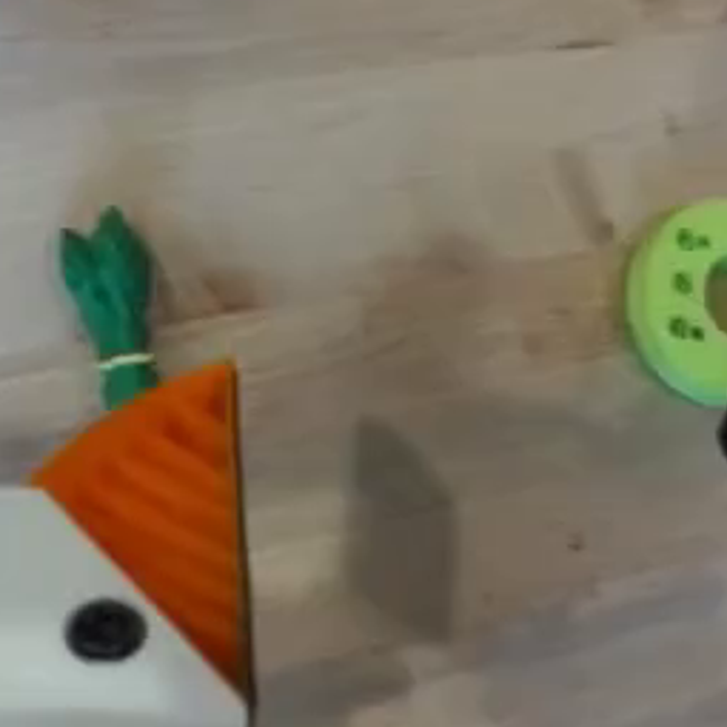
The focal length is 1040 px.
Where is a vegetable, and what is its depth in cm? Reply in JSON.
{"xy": [109, 303], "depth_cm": 41.1}
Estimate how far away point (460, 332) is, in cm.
44.9
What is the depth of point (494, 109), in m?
0.477
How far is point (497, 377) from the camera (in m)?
0.449
